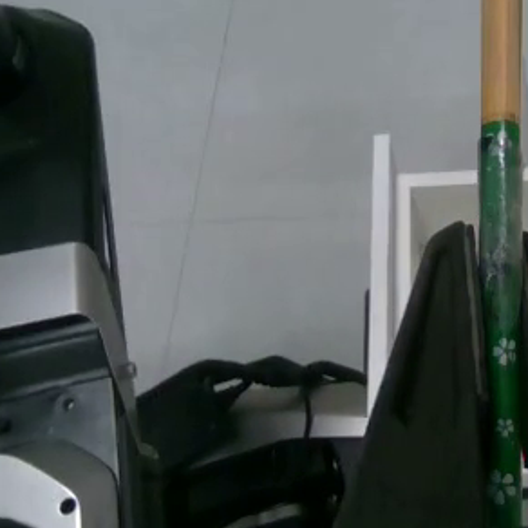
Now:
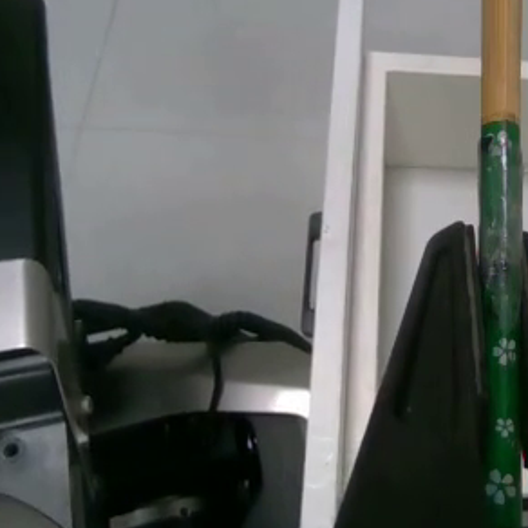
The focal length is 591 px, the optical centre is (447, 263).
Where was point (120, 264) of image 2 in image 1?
[228, 328]
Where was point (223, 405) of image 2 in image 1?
[313, 433]
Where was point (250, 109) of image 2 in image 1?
[321, 192]
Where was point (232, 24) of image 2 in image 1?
[302, 123]
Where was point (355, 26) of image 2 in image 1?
[385, 161]
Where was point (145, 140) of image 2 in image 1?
[241, 225]
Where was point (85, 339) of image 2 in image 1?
[213, 388]
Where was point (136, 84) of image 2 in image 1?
[231, 180]
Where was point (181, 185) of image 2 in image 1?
[271, 260]
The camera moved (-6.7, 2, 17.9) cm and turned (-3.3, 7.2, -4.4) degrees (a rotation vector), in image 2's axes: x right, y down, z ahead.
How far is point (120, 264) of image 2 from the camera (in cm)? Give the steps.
Match in image 1: (228, 328)
Lens distortion: small
With the camera's turn undone = (228, 328) rotated by (3.3, -7.2, 4.4) degrees = (137, 276)
Parallax in x = 137 - 120 = 17 px
Pixels from centre = 137 - 447 = -310 px
Depth = (focal length * move right - pixels from centre * move ahead) / parallax = (591 * (-6.7) - (-310) * 17.9) / 17 = (-3959.7 - (-5549)) / 17 = 1589.3 / 17 = 93.5 cm
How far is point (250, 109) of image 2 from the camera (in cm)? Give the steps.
Match in image 1: (321, 192)
Lens distortion: small
With the camera's turn undone = (321, 192) rotated by (3.3, -7.2, 4.4) degrees = (247, 141)
Parallax in y = 141 - 109 = 32 px
Pixels from centre = 141 - 263 = -122 px
Depth = (focal length * move down - pixels from centre * move ahead) / parallax = (591 * 2 - (-122) * 17.9) / 32 = (1182 - (-2183.8)) / 32 = 3365.8 / 32 = 105.2 cm
